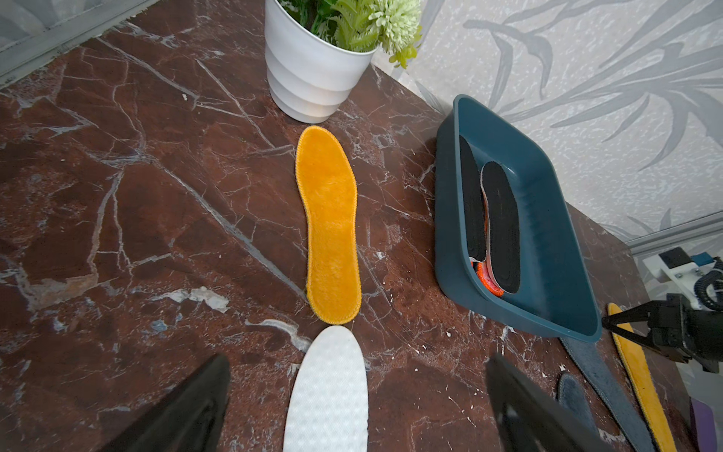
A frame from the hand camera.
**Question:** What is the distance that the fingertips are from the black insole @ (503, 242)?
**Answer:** Approx. 35.5 centimeters

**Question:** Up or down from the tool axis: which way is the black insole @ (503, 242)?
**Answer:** Down

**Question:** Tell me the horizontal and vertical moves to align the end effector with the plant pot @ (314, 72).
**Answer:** Left: 4.8 centimeters, then up: 10.1 centimeters

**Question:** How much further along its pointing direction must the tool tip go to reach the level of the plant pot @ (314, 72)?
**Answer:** Approx. 24.7 centimeters

